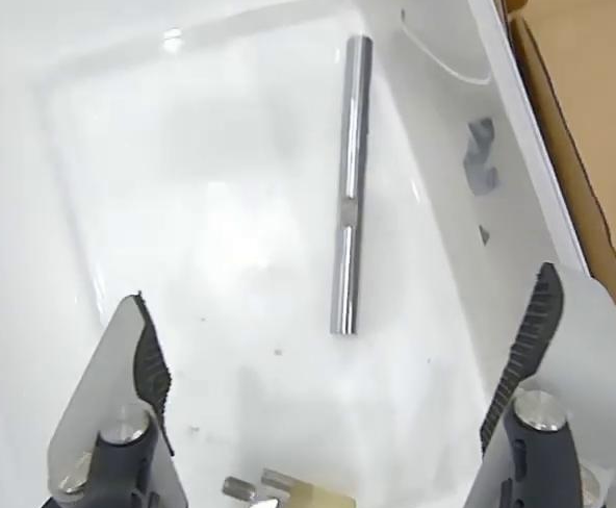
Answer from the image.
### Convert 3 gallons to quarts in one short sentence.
3 gallons is equal to 12 quarts.

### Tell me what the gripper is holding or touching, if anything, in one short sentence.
The gripper doesn't appear to be holding anything.

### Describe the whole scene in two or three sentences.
A shiny metal rod with a dull band near its middle lies in a white, shallow bin. At the bottom edge, a partly visible object has metal parts and a yellowish section, and two jaws with dark ridged pads reach in from either side. Something brown that looks like cardboard is visible beyond the bin's rim at the upper right.

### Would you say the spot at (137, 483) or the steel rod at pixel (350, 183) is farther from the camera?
The steel rod at pixel (350, 183).

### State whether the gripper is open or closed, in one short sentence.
The gripper is open.

